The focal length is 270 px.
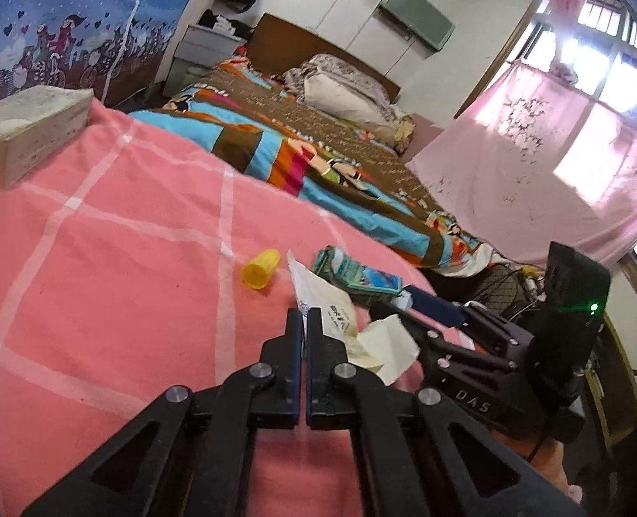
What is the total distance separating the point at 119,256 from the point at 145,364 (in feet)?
0.191

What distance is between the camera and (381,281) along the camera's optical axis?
0.193 meters

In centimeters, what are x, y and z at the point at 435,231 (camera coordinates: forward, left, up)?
(72.7, -34.1, 7.8)

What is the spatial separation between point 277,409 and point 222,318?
0.066 m

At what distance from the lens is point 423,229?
692 mm

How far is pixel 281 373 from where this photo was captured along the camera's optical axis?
8.1 cm

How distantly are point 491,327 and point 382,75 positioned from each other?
2.521m

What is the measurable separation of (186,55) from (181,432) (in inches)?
81.40

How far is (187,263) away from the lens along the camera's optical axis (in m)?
0.131

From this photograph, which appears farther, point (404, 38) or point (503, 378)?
point (404, 38)

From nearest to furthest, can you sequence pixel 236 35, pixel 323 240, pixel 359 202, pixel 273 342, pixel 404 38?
pixel 273 342 → pixel 323 240 → pixel 359 202 → pixel 236 35 → pixel 404 38

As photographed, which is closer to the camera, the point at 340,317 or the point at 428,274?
the point at 340,317

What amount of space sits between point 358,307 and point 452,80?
2.277 meters

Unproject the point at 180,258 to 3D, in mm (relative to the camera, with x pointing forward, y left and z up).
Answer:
(131, 74, 0)

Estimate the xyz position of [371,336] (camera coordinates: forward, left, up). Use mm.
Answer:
(146, -30, -44)

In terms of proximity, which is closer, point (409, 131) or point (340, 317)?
point (340, 317)

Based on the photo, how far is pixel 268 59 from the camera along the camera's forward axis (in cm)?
167.9

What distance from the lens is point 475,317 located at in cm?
18.2

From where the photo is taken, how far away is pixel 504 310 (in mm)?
735

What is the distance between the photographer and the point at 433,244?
2.286 feet

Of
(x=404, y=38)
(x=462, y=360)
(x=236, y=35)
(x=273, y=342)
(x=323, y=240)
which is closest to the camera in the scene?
(x=273, y=342)

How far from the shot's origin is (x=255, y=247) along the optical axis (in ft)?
0.569

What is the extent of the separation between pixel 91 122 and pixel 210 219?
163 millimetres
